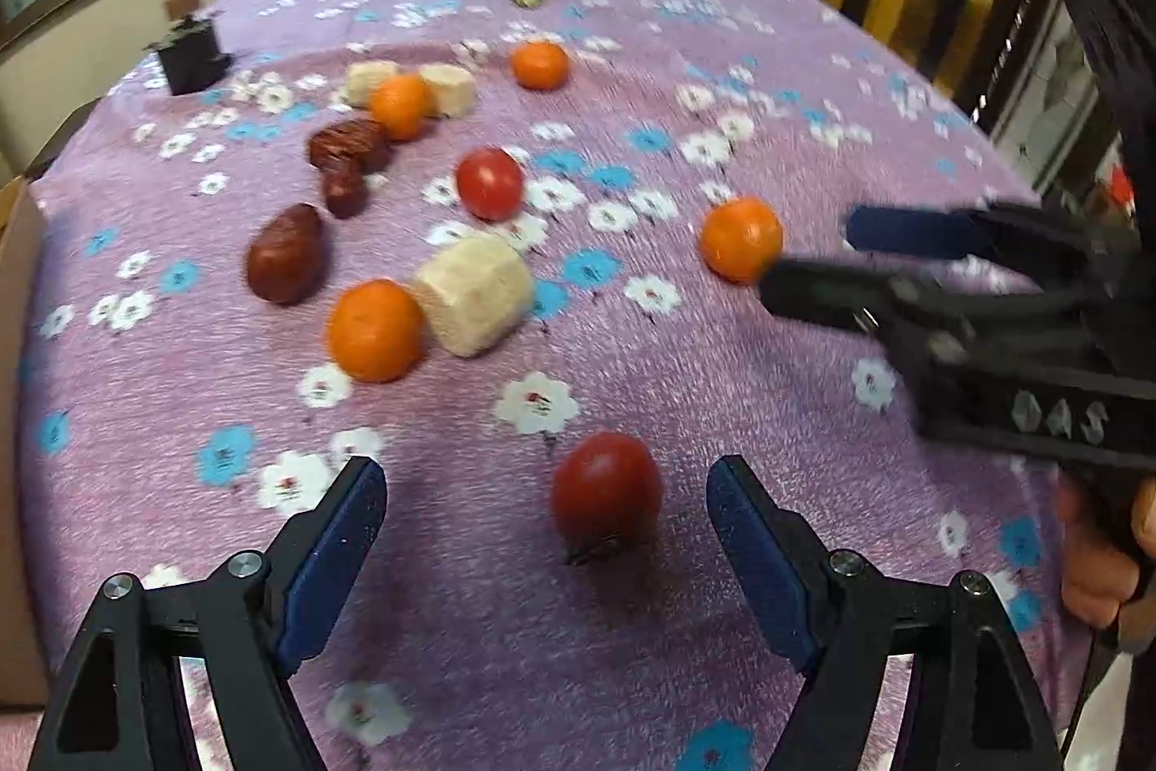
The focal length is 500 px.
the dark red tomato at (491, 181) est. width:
0.03 m
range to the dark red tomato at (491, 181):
0.19 m
